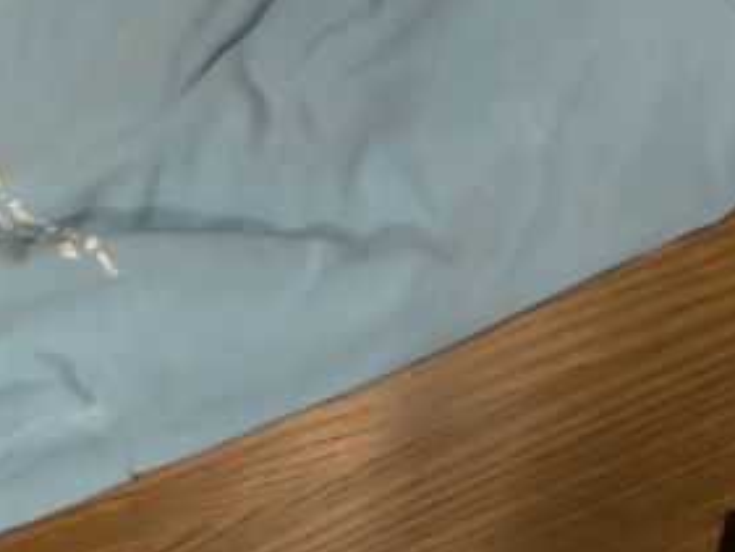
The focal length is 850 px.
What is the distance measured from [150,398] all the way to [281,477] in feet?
0.188

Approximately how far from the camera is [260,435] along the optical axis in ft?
1.020

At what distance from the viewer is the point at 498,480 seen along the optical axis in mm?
299

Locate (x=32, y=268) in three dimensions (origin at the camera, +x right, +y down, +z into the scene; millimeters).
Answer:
(-132, -3, 328)

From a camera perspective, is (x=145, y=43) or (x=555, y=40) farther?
(x=145, y=43)

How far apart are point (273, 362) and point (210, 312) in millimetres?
30

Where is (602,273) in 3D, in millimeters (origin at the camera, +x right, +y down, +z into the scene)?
(81, -1, 300)

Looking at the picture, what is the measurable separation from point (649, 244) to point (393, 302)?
9.1cm

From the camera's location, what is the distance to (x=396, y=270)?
308 millimetres

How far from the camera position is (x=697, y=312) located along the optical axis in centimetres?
29.5

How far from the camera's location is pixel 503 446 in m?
0.299

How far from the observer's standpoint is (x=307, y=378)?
30.9 cm

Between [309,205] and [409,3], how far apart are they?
8.5 centimetres

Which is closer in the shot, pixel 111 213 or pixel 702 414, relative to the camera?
pixel 702 414

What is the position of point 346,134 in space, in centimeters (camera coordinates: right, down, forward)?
(-0.8, -5.3, 31.5)

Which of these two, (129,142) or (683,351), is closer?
(683,351)

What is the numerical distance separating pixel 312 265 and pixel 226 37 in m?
0.096

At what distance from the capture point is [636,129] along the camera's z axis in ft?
0.989

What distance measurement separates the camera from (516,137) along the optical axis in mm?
307

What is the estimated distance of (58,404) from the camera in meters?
0.321

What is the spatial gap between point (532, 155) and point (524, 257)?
0.037 m
